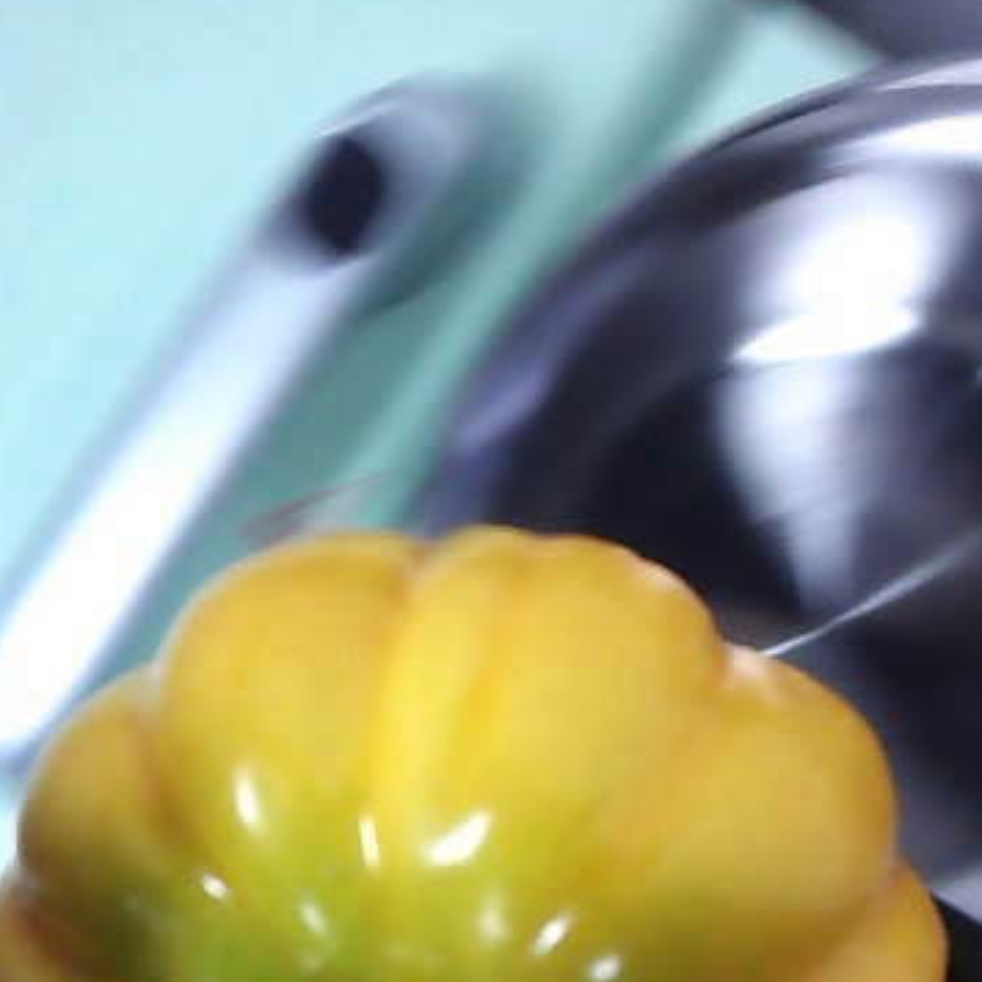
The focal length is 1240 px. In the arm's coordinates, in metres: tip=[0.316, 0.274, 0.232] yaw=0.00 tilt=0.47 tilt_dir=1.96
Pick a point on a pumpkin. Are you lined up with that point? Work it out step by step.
Pumpkin: pixel (459, 914)
Where the gripper would land: (456, 918)
Error right in the image ≈ 0.007 m
Error up in the image ≈ 0.008 m
Image right, in the arm's axes = (cos(yaw), sin(yaw)) = (cos(0.00), sin(0.00)) = (1.000, 0.000)
Image up, in the arm's axes = (-sin(yaw), cos(yaw)) = (0.000, 1.000)
Move = error right × image right + error up × image up = 0.007 × (1.000, 0.000) + 0.008 × (0.000, 1.000) = (0.007, 0.008) m
Target = tip + move = (0.316, 0.274) + (0.007, 0.008) = (0.323, 0.282) m
Distance to move = √(0.007² + 0.008²) = 0.011 m
Lined up (within 0.02 m)? 0.011 < 0.02, so yes
